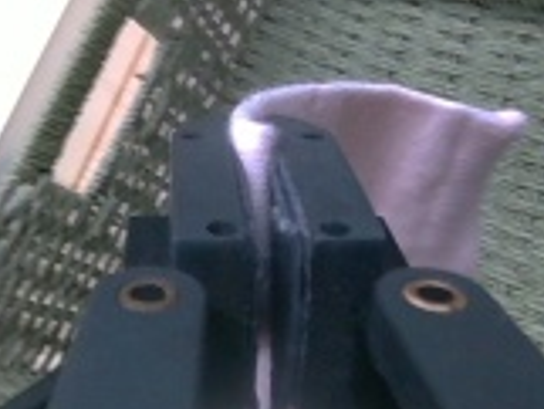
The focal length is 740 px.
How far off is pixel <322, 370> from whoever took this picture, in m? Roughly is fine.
I'd estimate 0.08 m.
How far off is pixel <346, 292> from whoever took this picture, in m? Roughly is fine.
I'd estimate 0.08 m.
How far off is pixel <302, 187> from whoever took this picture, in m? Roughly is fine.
I'd estimate 0.09 m.
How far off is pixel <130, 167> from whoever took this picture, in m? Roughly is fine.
I'd estimate 0.34 m.
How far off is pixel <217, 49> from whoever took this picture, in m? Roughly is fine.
I'd estimate 0.37 m.
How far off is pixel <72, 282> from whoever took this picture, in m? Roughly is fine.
I'd estimate 0.34 m.
